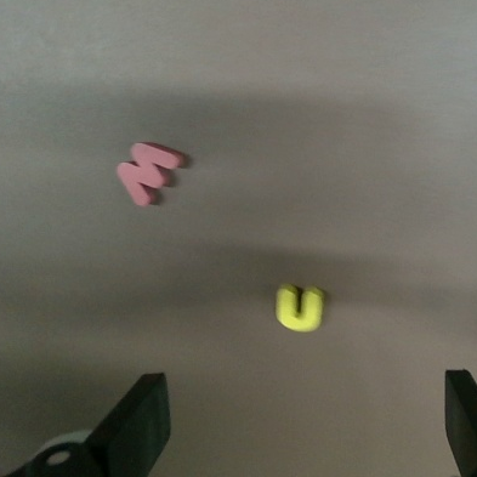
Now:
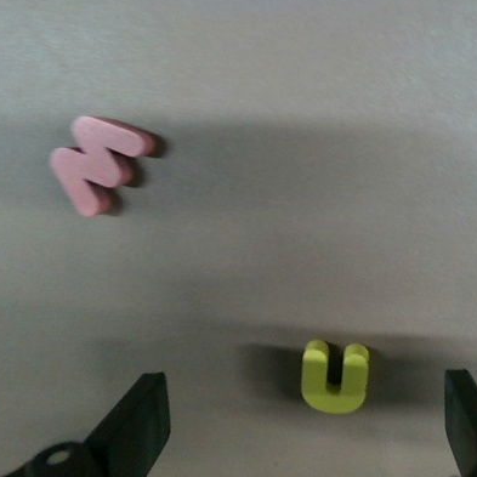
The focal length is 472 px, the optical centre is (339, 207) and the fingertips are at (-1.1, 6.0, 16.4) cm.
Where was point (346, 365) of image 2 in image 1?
[308, 300]
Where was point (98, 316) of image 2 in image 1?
[147, 271]
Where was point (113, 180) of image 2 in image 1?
[157, 183]
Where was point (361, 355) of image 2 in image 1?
[317, 294]
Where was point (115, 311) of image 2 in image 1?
[158, 268]
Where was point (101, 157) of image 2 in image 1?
[150, 169]
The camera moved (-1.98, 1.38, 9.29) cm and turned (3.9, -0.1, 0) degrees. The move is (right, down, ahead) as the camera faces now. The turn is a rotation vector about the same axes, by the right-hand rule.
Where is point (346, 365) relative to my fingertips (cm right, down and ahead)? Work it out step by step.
Same point in image 1: (308, 300)
Lens distortion: small
With the camera's turn undone = (308, 300) rotated by (-3.9, 0.1, 0) degrees = (308, 334)
Shift in x = 308 - 346 = -38 px
Pixels from centre = 308 - 339 = -31 px
Depth = (focal length × move right - pixels from centre × move ahead) / shift = (472 × (-1.98) - (-31) × 9.29) / (-38) = (-934.56 - (-287.99)) / (-38) = -646.57 / (-38) = 17.0 cm
Right of the camera = (x - centre x) × depth / focal length = (346 - 339) × 17.0 / 472 = 0.3 cm
Down from the camera = (y - centre y) × depth / focal length = (365 - 207) × 17.0 / 472 = 5.7 cm
Offset = (right, down, depth) - fingertips = (0.3, 5.7, 17.0) - (-1.1, 6.0, 16.4) = (1.4, -0.3, 0.6) cm
Would closing now pinch that exact spot? maybe
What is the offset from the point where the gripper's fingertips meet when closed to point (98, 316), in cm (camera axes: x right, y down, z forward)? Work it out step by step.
Same point in image 1: (147, 271)
Lens distortion: small
With the camera's turn undone = (147, 271) rotated by (-3.9, 0.1, 0) degrees = (146, 304)
Shift in x = 146 - 98 = 48 px
Pixels from centre = 146 - 339 = -193 px
Depth = (focal length × move right - pixels from centre × move ahead) / shift = (472 × (-1.98) - (-193) × 9.29) / 48 = (-934.56 - (-1792.97)) / 48 = 858.41 / 48 = 17.9 cm
Right of the camera = (x - centre x) × depth / focal length = (98 - 339) × 17.9 / 472 = -9.1 cm
Down from the camera = (y - centre y) × depth / focal length = (316 - 207) × 17.9 / 472 = 4.1 cm
Offset = (right, down, depth) - fingertips = (-9.1, 4.1, 17.9) - (-1.1, 6.0, 16.4) = (-8.0, -1.9, 1.5) cm
Would closing now pinch that exact spot? no
